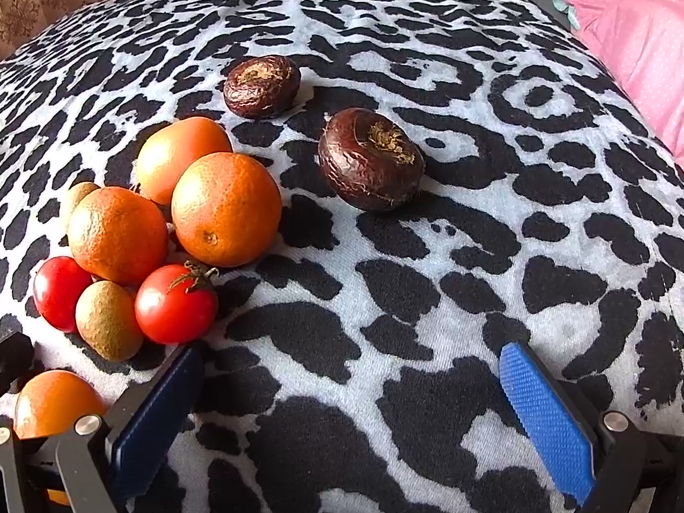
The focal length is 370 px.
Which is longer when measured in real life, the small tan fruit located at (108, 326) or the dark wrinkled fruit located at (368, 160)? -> dark wrinkled fruit
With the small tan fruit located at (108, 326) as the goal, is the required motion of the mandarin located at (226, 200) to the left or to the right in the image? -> left
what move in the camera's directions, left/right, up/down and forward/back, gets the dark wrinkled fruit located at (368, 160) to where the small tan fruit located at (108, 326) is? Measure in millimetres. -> 85 to the left / 56 down / 27 back
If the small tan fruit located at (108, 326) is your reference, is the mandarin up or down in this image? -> up
